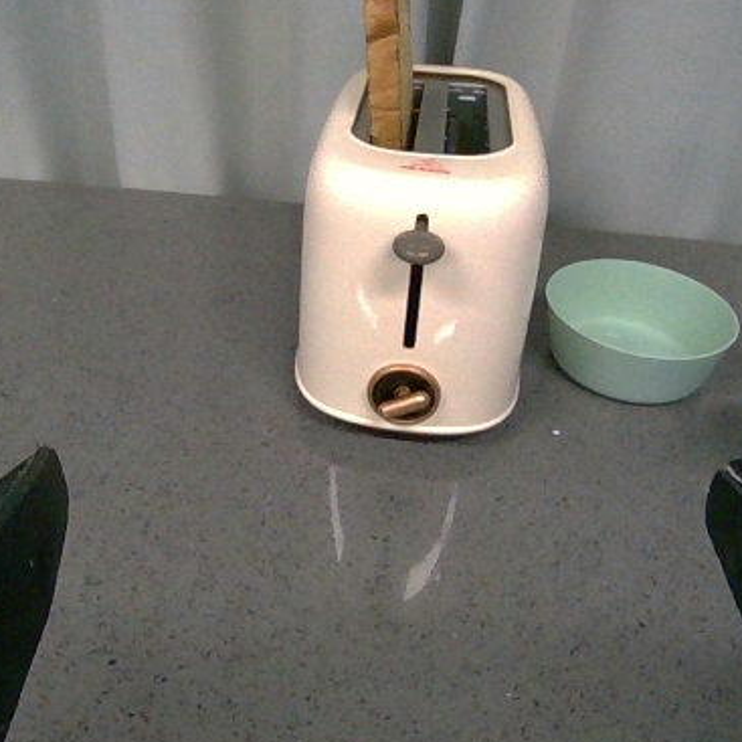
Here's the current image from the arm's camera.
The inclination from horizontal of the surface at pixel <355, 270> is 88 deg.
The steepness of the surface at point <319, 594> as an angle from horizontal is 0 deg.
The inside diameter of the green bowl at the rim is 12 cm.
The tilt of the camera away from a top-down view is 55 deg.
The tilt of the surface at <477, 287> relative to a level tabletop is 86 deg.
